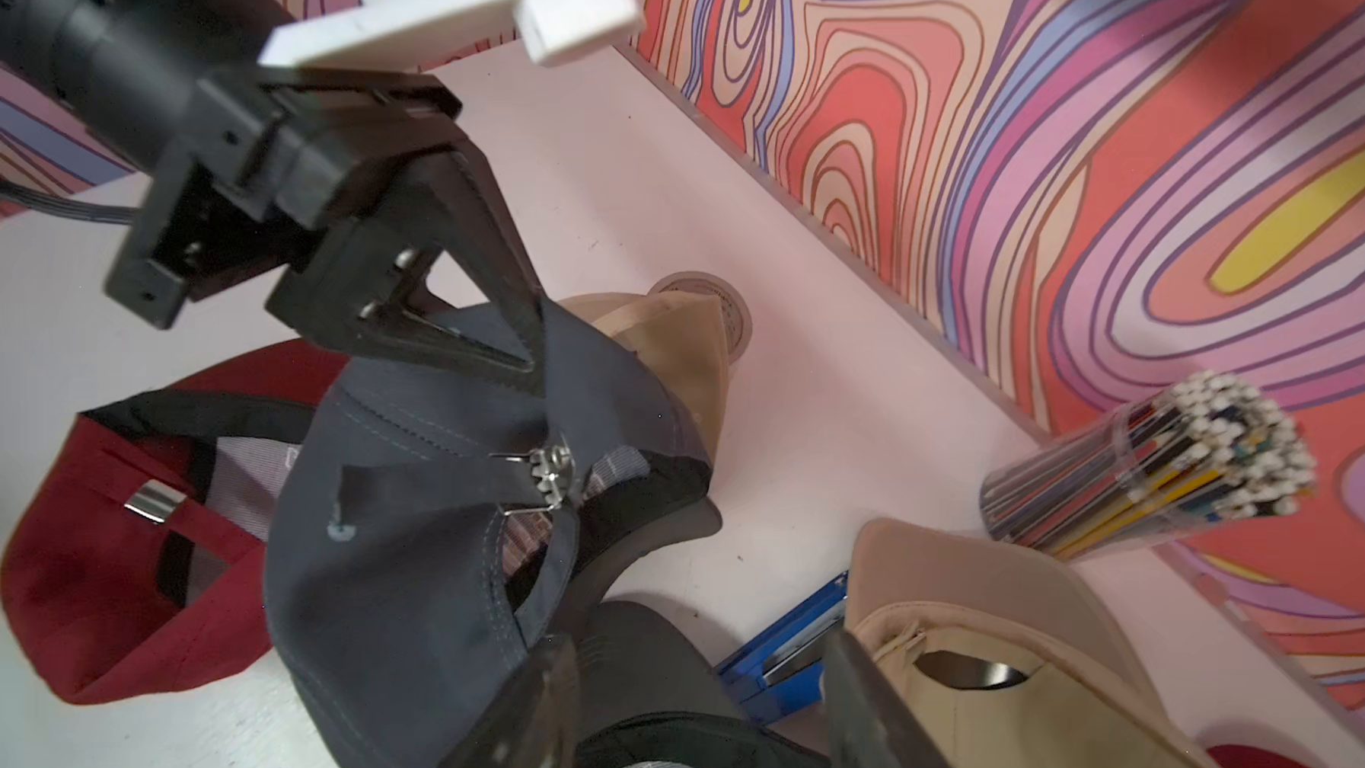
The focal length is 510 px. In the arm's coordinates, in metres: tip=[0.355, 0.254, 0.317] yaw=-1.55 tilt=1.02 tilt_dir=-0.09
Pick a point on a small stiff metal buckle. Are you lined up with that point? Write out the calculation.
Small stiff metal buckle: at (550, 464)
Spot straight below the gripper: (627, 688)
Gap right in the picture ~ -0.043 m
Gap up in the picture ~ 0.055 m
Picture right, in the arm's axes = (cos(yaw), sin(yaw)) = (cos(-1.55), sin(-1.55)) = (0.021, -1.000)
Picture up, in the arm's axes = (-sin(yaw), cos(yaw)) = (1.000, 0.021)
Move = gap right * picture right + gap up * picture up = -0.043 * (0.021, -1.000) + 0.055 * (1.000, 0.021) = (0.054, 0.044) m
New position = tip + move = (0.355, 0.254) + (0.054, 0.044) = (0.409, 0.298) m
Length of the move = sqrt(0.054**2 + 0.044**2) = 0.070 m
Lined up (within 0.02 m)? 0.070 >= 0.02, so no
